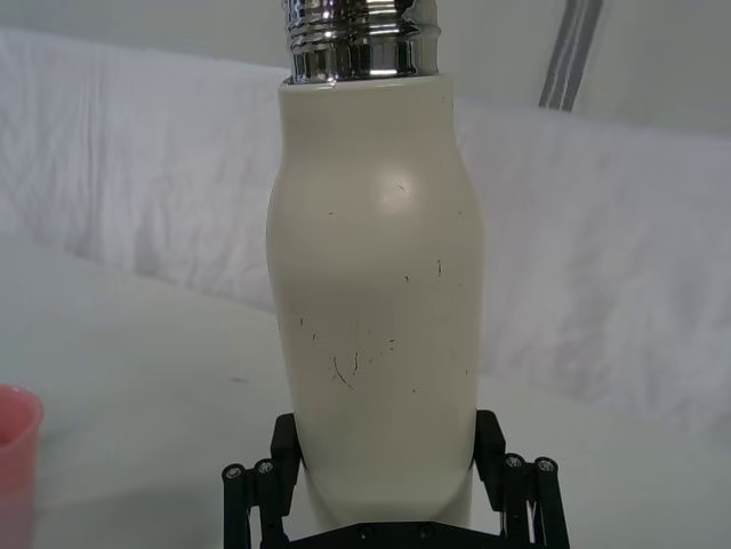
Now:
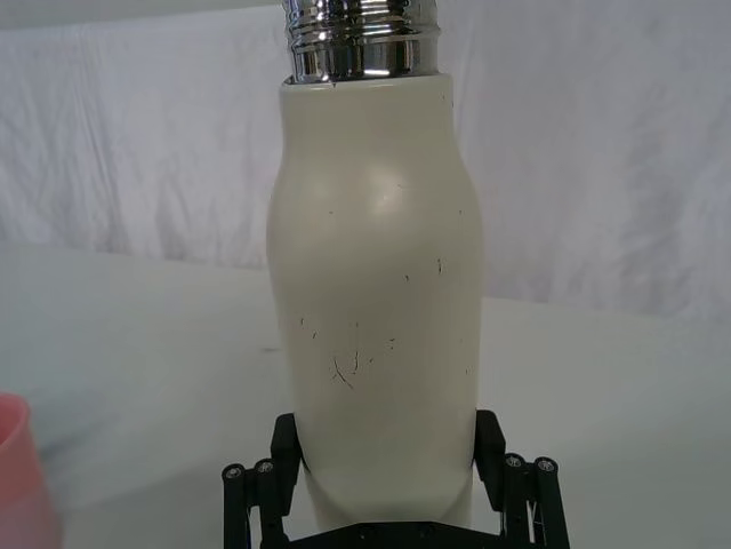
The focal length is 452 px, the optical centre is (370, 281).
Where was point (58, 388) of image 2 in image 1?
[28, 388]
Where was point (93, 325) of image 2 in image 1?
[64, 329]
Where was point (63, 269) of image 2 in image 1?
[31, 265]
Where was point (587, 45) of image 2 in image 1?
[553, 162]
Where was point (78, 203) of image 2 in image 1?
[57, 201]
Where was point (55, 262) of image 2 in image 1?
[23, 256]
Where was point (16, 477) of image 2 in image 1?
[24, 470]
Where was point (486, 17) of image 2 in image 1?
[474, 122]
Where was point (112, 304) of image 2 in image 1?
[84, 311]
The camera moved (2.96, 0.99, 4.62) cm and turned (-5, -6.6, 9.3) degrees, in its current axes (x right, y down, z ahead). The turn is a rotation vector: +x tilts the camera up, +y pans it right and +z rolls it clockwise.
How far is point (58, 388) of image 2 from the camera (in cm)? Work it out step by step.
In image 1: (28, 388)
Lens distortion: small
Corrected for the turn = (28, 388) rotated by (5, 6.6, -9.3) degrees = (125, 386)
Parallax in x = 125 − 58 = 67 px
Pixels from centre = 125 − 370 = -245 px
Depth = (focal length × move right − pixels from centre × move ahead) / parallax = (452 × 2.96 − (-245) × 4.62) / 67 = (1337.92 − (-1131.9)) / 67 = 2469.82 / 67 = 36.9 cm
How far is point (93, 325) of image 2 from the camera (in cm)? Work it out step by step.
In image 1: (64, 329)
Lens distortion: small
Corrected for the turn = (64, 329) rotated by (5, 6.6, -9.3) degrees = (145, 329)
Parallax in x = 145 − 93 = 52 px
Pixels from centre = 145 − 370 = -225 px
Depth = (focal length × move right − pixels from centre × move ahead) / parallax = (452 × 2.96 − (-225) × 4.62) / 52 = (1337.92 − (-1039.5)) / 52 = 2377.42 / 52 = 45.7 cm
